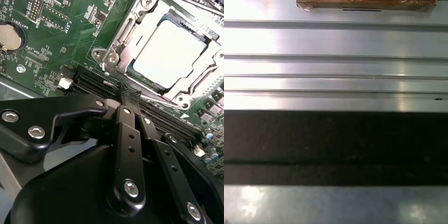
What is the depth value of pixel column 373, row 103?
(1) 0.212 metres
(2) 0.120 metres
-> (1) 0.212 metres
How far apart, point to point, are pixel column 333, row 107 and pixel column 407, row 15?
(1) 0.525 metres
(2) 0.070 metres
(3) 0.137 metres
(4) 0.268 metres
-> (3) 0.137 metres
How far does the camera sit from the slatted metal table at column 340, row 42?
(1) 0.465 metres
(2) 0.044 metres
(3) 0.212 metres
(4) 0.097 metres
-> (3) 0.212 metres
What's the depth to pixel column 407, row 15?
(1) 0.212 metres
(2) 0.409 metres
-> (1) 0.212 metres
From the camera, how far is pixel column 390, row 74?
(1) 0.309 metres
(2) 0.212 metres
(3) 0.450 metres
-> (2) 0.212 metres
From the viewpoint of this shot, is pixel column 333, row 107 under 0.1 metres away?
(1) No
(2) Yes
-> (1) No
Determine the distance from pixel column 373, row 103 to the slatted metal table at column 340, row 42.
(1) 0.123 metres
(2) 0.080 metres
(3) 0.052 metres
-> (2) 0.080 metres
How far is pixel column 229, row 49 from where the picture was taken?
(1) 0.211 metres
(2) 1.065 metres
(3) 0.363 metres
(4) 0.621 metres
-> (1) 0.211 metres
